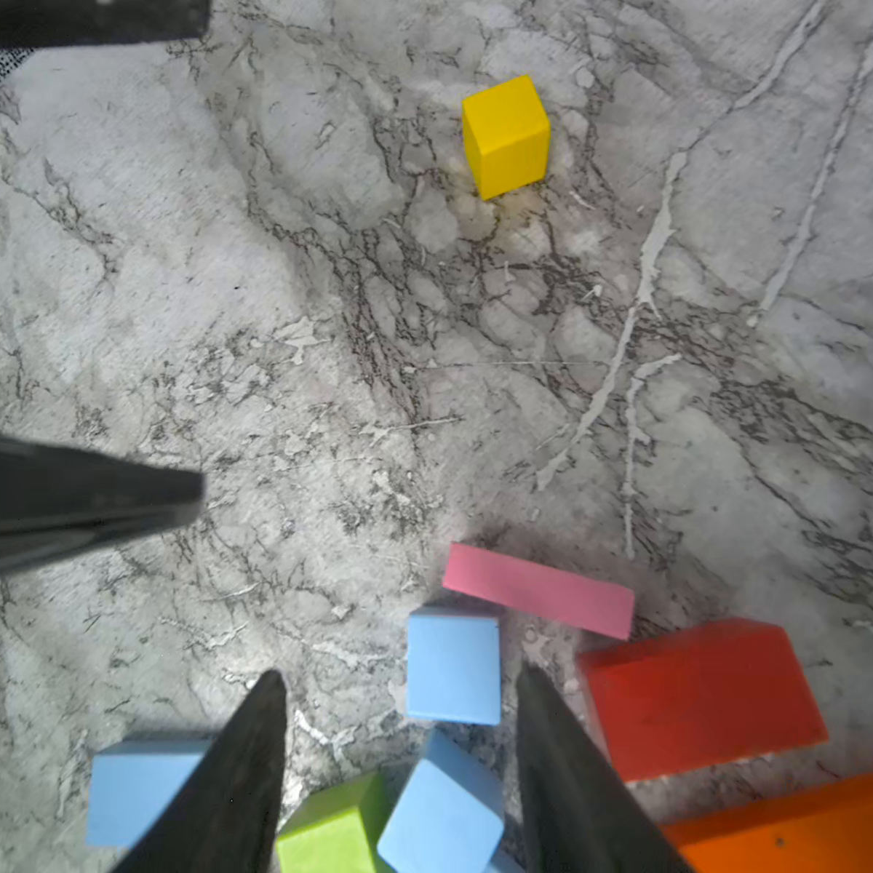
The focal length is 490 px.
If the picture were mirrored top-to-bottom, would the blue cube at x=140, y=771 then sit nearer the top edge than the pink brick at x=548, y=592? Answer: yes
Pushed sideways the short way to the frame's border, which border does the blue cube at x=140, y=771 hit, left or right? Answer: left
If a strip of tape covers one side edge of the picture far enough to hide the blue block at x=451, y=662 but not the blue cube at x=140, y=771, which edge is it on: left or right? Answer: right
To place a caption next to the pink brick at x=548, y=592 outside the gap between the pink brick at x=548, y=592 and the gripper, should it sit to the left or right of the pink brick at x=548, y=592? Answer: right
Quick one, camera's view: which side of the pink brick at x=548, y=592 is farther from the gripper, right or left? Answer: right
